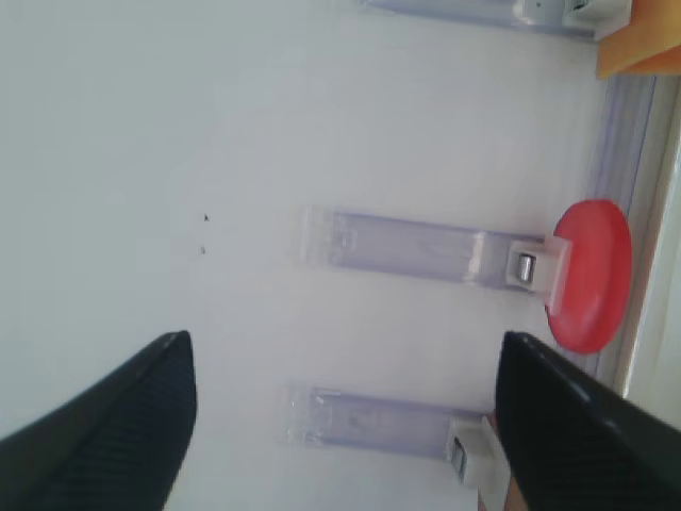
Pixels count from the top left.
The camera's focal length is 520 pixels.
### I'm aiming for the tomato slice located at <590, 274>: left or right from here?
To bring the tool in line with the tomato slice located at <590, 274>, nudge it right.

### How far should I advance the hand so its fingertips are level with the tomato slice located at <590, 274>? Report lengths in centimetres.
Along where the gripper points, the separation between its tips and the tomato slice located at <590, 274> is 13.0 cm.

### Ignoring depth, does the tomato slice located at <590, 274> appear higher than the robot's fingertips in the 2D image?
Yes.

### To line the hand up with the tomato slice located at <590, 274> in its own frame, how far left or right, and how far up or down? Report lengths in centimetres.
To line the gripper up with the tomato slice located at <590, 274> in its own frame, it should move 12.2 cm to the right and 4.3 cm down.

